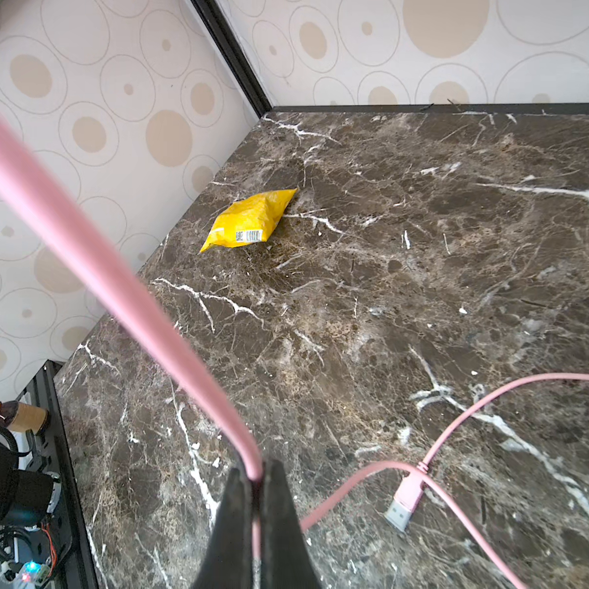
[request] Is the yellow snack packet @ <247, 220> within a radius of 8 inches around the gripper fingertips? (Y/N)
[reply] N.
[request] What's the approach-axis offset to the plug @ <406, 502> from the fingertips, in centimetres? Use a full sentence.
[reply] The gripper's remaining advance to be level with the plug @ <406, 502> is 10 centimetres.
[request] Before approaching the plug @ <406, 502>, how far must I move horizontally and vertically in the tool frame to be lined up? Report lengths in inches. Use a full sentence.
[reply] Aligning the claw with the plug @ <406, 502> in the gripper frame takes 5 inches right and 7 inches down.
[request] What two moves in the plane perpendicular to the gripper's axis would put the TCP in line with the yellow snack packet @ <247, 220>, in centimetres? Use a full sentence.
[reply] To line the gripper up with the yellow snack packet @ <247, 220> in its own frame, it should move 1 centimetre left and 4 centimetres down.
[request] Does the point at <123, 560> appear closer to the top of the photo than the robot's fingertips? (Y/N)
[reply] N.
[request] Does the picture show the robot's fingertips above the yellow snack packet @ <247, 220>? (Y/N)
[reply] N.
